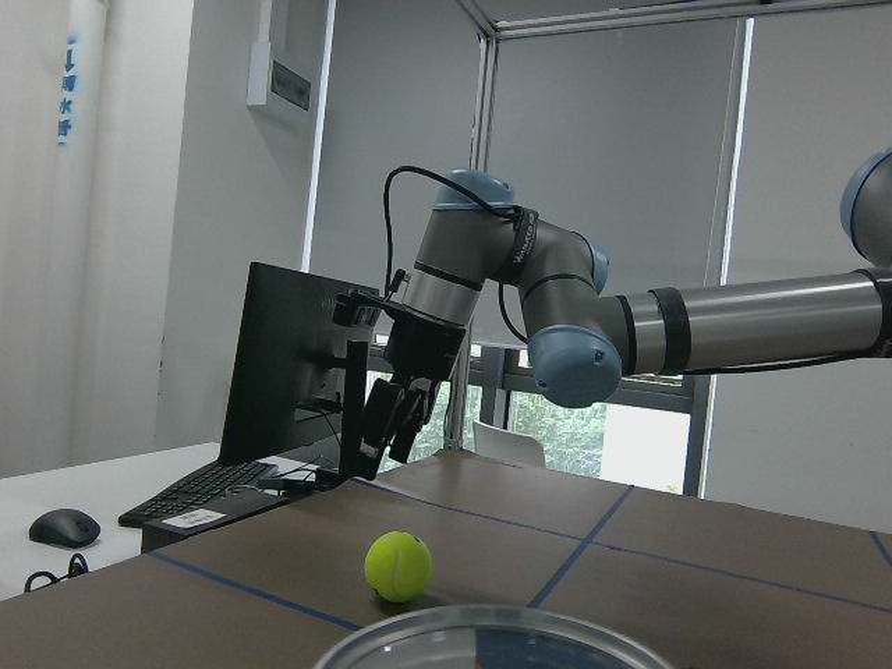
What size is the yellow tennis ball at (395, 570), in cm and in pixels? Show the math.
Actual size ≈ 6.4 cm
Opposite edges: (383, 596), (413, 535)
Size in pixels = sqrt((413 - 383)^2 + (596 - 535)^2) = 68 px
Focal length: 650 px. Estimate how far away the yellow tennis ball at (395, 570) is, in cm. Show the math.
Depth = focal length * actual size / size in pixels = 650 * 6.4 / 68 = 61.2 cm
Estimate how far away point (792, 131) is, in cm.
223.7
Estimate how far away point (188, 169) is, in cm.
225.6
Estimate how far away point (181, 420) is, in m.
2.33
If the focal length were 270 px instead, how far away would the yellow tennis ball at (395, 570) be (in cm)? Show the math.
Depth = focal length * actual size / size in pixels = 270 * 6.4 / 68 = 25.4 cm
